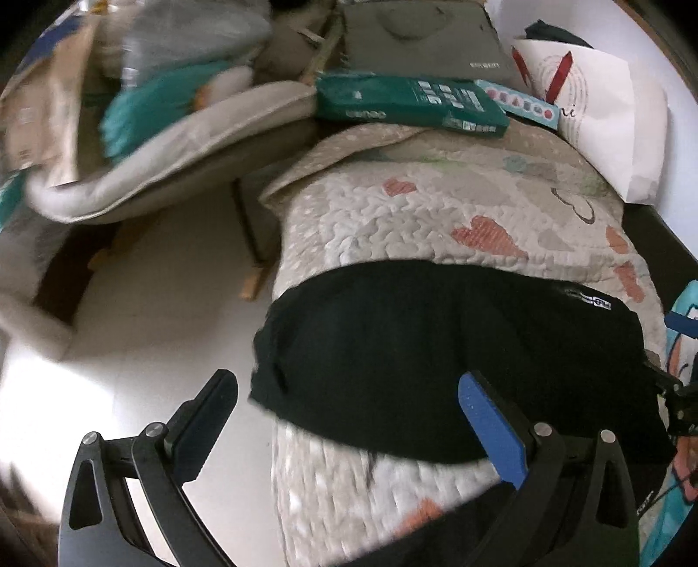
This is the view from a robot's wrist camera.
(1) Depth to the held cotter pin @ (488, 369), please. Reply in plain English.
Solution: I can't tell, because I don't see any held cotter pin.
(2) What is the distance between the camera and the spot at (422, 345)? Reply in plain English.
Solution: Measured from the camera, the spot at (422, 345) is 200 millimetres away.
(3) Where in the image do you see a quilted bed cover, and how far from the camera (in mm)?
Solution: (415, 218), 287 millimetres
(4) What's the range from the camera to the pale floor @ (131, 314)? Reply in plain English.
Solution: The camera is separated from the pale floor @ (131, 314) by 586 millimetres.
